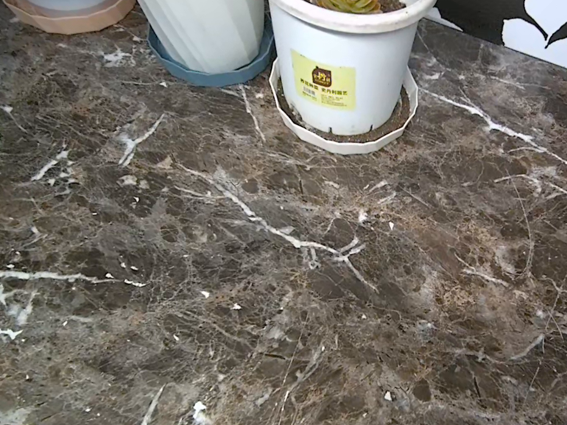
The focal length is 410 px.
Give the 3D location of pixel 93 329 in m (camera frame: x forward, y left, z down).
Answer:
(0.375, 0.145, 0.090)

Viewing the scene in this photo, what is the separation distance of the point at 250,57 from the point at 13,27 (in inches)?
10.08

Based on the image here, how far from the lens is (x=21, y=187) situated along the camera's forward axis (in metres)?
0.451

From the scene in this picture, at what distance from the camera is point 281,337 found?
356 millimetres

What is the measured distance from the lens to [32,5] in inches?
21.64

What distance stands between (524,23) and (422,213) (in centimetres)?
33.7

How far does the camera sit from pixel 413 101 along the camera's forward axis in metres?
0.473

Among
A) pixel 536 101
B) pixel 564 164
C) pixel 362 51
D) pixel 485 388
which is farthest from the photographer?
pixel 536 101

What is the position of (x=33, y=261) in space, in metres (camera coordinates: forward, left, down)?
(0.411, 0.199, 0.042)

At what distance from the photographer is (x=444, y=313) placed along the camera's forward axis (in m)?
0.352

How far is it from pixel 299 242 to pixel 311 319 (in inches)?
2.89

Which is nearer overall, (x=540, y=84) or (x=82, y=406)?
(x=82, y=406)

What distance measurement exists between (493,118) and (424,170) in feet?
0.415

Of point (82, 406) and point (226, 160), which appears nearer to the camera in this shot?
point (82, 406)

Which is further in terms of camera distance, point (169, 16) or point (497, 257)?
point (169, 16)

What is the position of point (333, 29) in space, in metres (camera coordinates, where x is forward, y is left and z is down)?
(0.357, -0.046, -0.140)

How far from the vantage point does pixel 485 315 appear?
348 mm

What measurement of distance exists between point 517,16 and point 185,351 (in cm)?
56.8

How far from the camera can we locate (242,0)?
1.451ft

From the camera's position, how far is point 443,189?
42.4cm

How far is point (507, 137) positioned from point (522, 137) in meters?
0.021

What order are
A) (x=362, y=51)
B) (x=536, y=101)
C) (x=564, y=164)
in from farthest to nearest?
1. (x=536, y=101)
2. (x=564, y=164)
3. (x=362, y=51)

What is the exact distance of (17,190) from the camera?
0.450m
